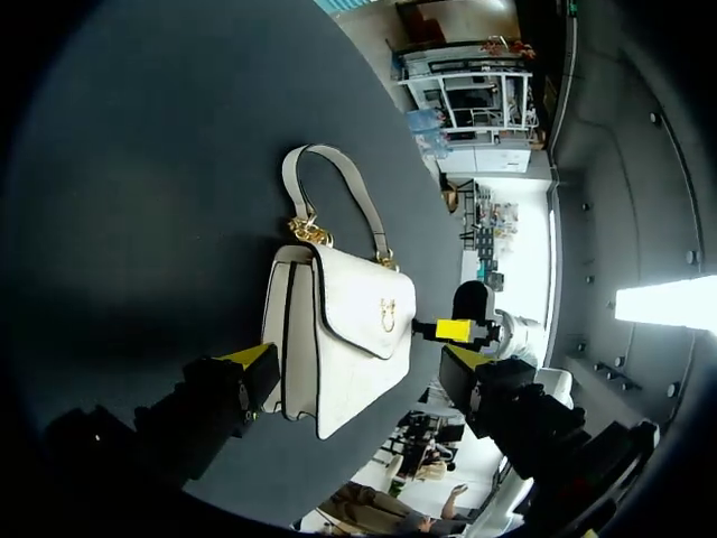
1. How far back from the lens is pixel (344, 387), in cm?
16.5 cm
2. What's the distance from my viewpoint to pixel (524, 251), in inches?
182.2 in
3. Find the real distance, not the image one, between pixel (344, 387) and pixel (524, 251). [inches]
235.9 in
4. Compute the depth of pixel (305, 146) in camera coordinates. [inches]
6.8 in
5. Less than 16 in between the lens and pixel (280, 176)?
yes
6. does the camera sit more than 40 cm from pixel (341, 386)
no
